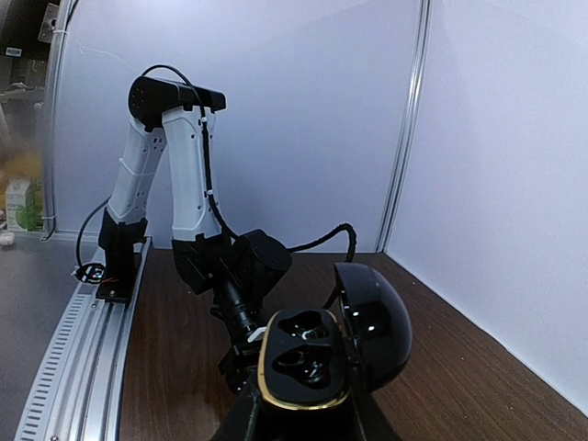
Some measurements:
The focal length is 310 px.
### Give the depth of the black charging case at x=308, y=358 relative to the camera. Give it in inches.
3.0 inches

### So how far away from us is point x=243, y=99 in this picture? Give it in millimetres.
738 millimetres

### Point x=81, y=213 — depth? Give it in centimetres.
68.2 centimetres

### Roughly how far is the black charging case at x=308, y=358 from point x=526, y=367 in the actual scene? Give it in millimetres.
658 millimetres

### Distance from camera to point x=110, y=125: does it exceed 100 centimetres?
no

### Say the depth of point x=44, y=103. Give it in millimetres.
555 millimetres

